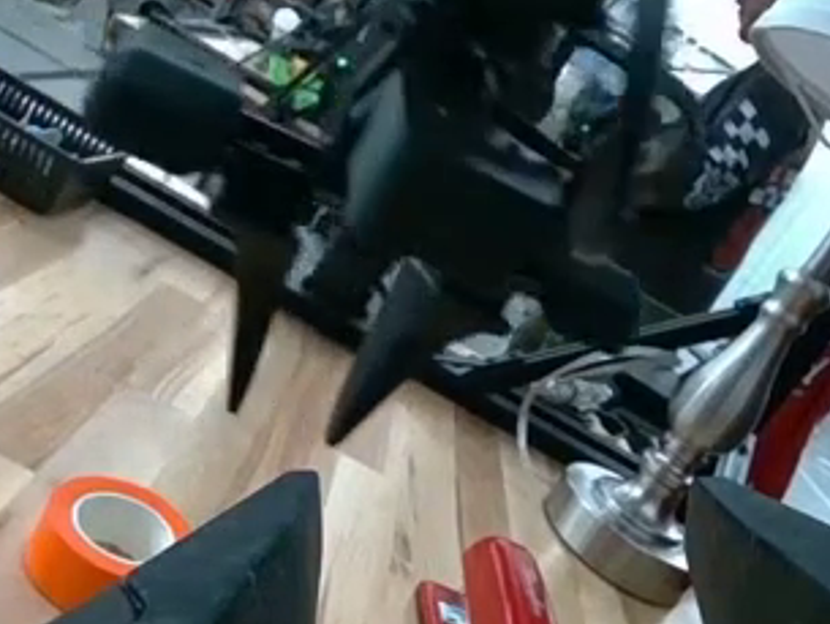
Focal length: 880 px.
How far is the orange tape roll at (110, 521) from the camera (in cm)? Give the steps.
True size ≈ 6.0 cm
Edge pixels: (28, 576), (151, 490)
Apparent size = √((151 − 28)² + (576 − 490)²) = 150 px
Depth = focal length × true size / apparent size = 880 × 6.0 / 150 = 35.2 cm
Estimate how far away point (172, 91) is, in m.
0.250
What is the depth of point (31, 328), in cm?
50.4
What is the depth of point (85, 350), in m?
0.516
